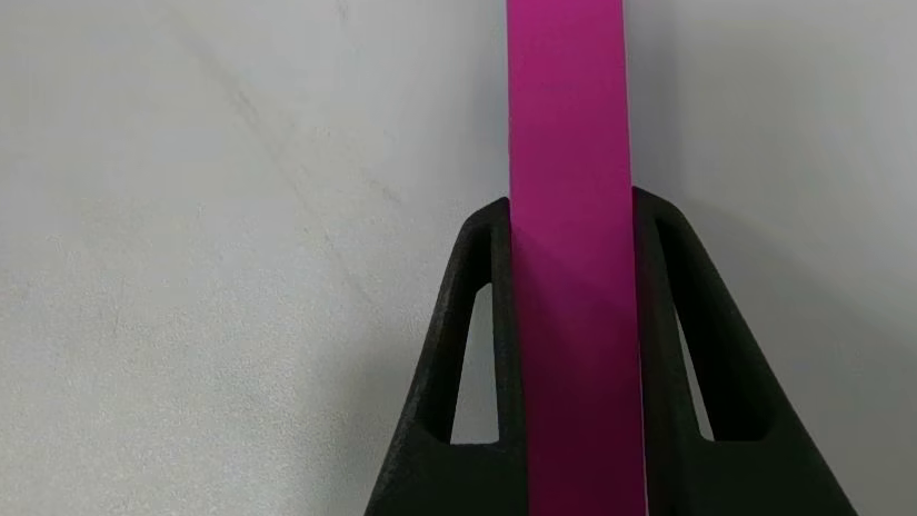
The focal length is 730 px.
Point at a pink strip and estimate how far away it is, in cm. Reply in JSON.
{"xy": [569, 119], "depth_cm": 11.8}
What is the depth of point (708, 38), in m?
0.136
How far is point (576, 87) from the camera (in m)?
0.119
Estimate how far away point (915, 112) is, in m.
0.133
